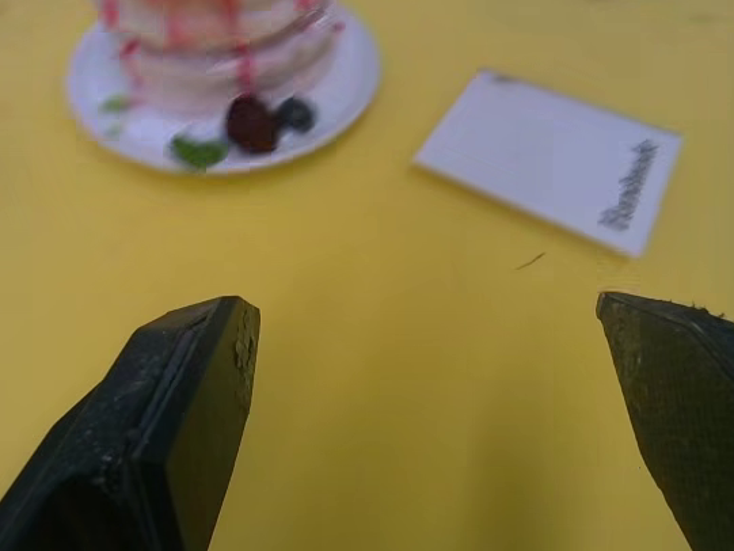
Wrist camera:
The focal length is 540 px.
Give me the range from the camera to the point at (191, 78). A rough figure will do.

19 cm

Ranking the point at (470, 509) and the point at (156, 485) by distance from the camera, which comes out farther?

the point at (470, 509)

What's the range from the camera to the point at (369, 78)? A rough figure will do.

22 cm

